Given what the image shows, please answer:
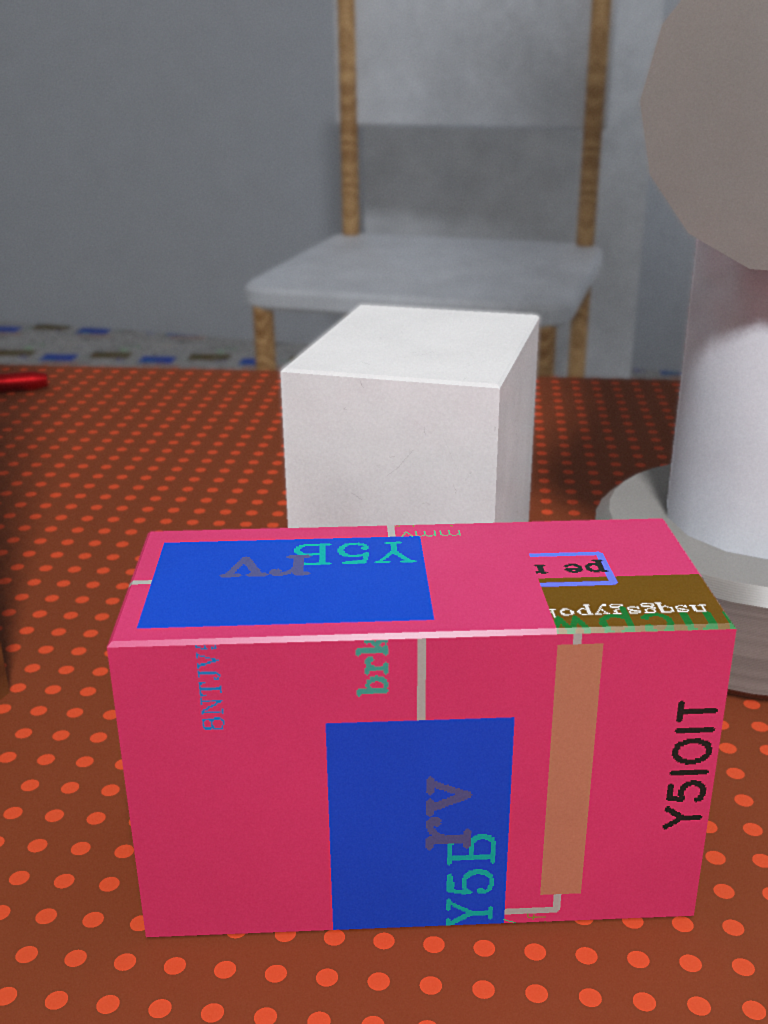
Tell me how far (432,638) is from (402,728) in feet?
0.067

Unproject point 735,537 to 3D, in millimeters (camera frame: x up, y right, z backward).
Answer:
(-7, 99, -302)

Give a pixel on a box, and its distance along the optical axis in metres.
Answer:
(417, 724), 0.202 metres

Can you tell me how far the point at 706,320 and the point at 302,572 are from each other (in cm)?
14.3

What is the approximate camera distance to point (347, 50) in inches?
64.12

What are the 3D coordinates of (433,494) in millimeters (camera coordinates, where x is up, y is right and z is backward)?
(4, 13, -276)

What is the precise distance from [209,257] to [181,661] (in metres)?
2.753

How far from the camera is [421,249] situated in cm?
163.7

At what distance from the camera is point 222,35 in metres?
2.581

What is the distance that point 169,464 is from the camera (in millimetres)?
461

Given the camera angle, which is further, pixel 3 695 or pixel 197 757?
pixel 3 695

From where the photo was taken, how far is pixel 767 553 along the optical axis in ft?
0.981

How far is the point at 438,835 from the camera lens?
0.214 metres

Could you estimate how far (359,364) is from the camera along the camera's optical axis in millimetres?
276

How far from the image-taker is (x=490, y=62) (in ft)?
5.212

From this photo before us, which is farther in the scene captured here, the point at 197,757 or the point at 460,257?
the point at 460,257

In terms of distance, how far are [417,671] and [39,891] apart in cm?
10.4

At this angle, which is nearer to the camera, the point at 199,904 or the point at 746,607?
the point at 199,904
